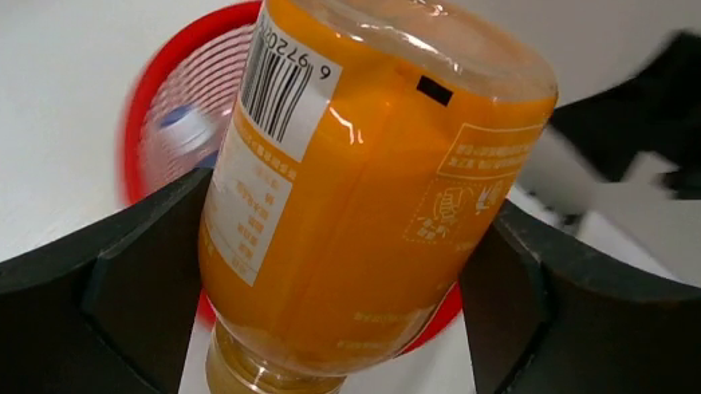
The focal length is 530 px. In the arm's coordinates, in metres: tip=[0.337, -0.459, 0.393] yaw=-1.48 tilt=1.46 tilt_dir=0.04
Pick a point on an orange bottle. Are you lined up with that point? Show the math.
Orange bottle: pixel (392, 114)
Spot straight below the gripper: (178, 361)
Error right in the image ~ -0.012 m (measured in the arm's xy plane; from this camera angle, the point appears right of the landing spot)
Error up in the image ~ -0.019 m (measured in the arm's xy plane; from this camera angle, the point appears above the landing spot)
Image right, in the arm's axes = (cos(yaw), sin(yaw)) = (cos(-1.48), sin(-1.48)) = (0.091, -0.996)
Image up, in the arm's axes = (-sin(yaw), cos(yaw)) = (0.996, 0.091)
Move = error right * image right + error up * image up = -0.012 * (0.091, -0.996) + (-0.019) * (0.996, 0.091) = (-0.020, 0.010) m
Goal = tip + move = (0.337, -0.459) + (-0.020, 0.010) = (0.317, -0.449) m
Distance to move = sqrt((-0.020)**2 + 0.010**2) = 0.022 m
Lined up (within 0.02 m)? 0.022 >= 0.02, so no
